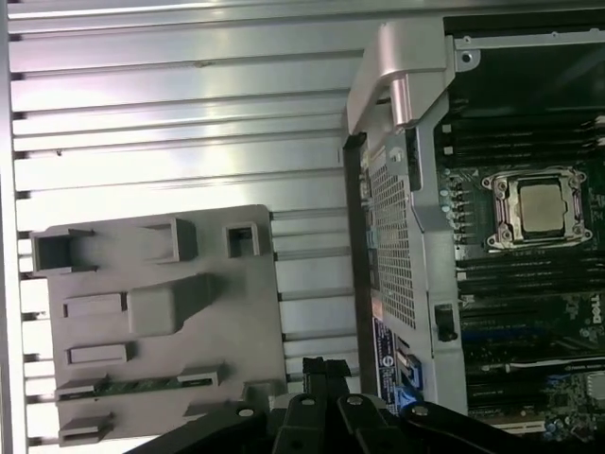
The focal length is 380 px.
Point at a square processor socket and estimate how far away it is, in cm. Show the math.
Location: (536, 202)
Edge pixels: (496, 212), (580, 205)
Span in the image = √((580 - 496)² + (212 - 205)²) = 84 px
Real span ≈ 8.2 cm
Depth = focal length · real span / span in the image = 380 · 8.2 / 84 = 37.1 cm
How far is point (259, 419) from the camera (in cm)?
11.0
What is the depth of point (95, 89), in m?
0.37
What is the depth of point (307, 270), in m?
0.37
